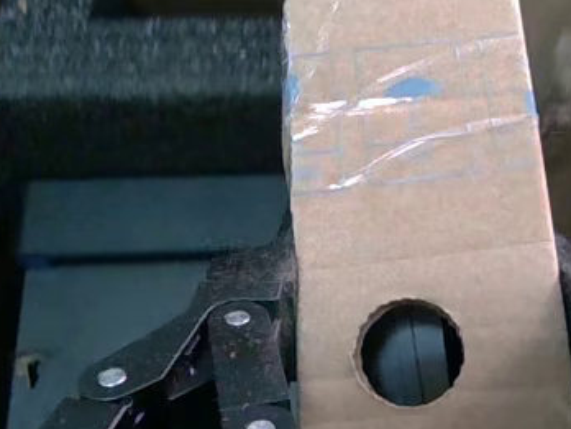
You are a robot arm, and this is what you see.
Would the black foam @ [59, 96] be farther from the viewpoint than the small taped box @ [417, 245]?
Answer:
yes
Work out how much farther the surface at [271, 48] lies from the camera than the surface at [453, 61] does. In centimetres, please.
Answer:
16.3 cm
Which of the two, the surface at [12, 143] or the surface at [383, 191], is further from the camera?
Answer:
the surface at [12, 143]
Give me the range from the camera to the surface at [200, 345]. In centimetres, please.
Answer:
12.0 cm
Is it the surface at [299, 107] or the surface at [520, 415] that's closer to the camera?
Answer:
the surface at [520, 415]
